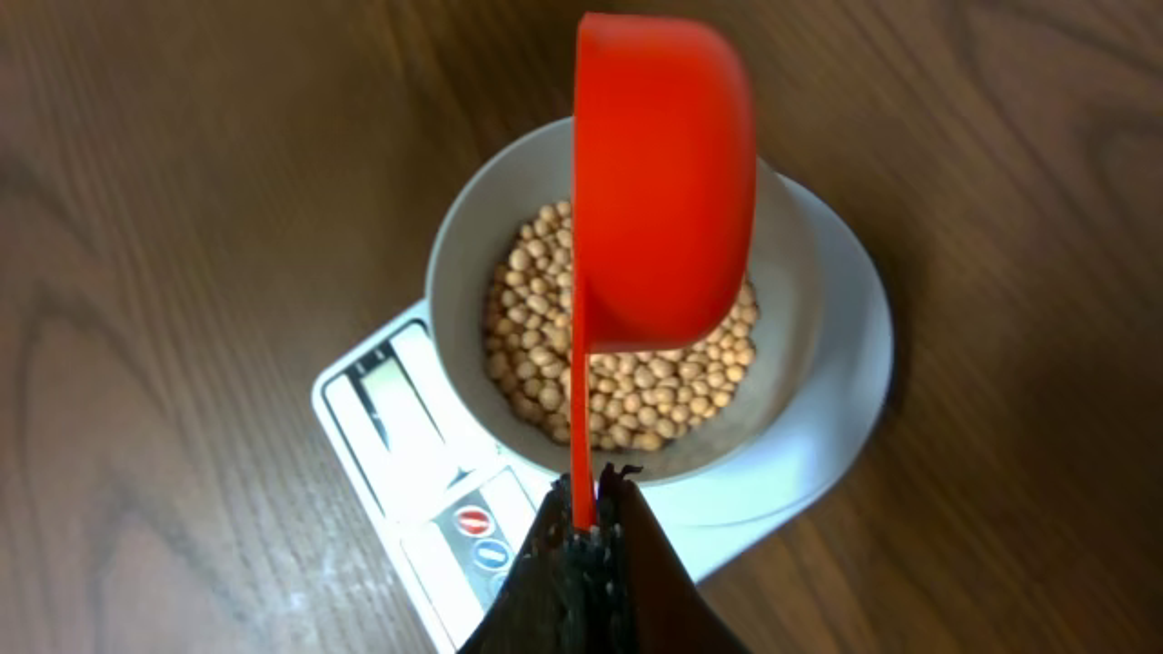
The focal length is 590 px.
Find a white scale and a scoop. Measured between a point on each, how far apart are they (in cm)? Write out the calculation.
White scale: pixel (449, 491), depth ≈ 23.4 cm
Scoop: pixel (664, 137), depth ≈ 8.8 cm
Gap in the image plane ≈ 11.4 cm
Depth gap = 23.4 − 8.8 = 14.6 cm
Distance = √(gap in the image plane² + depth gap²) = √(11.4² + 14.6²) = 18.5 cm
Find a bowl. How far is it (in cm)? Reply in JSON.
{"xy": [522, 180], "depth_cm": 20.3}
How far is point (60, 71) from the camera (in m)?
0.332
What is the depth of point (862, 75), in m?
0.279
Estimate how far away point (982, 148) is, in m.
0.264
